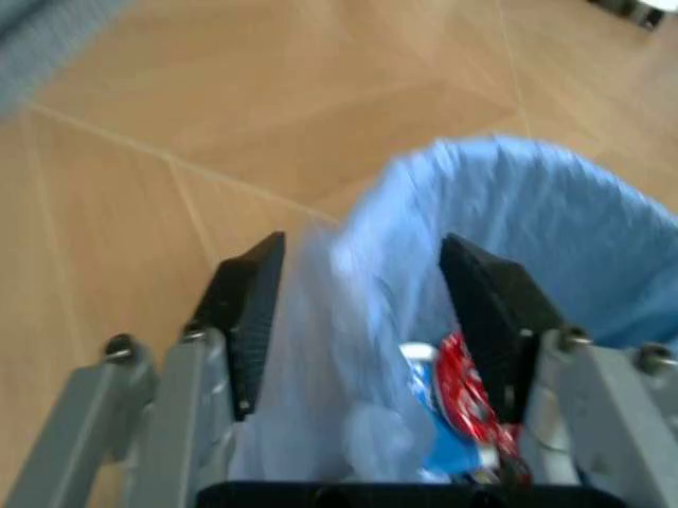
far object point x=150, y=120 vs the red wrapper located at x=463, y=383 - point x=150, y=120
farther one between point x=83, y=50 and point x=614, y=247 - point x=83, y=50
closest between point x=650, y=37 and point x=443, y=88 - point x=443, y=88
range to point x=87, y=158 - 43.7 cm
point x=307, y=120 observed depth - 57.2 cm
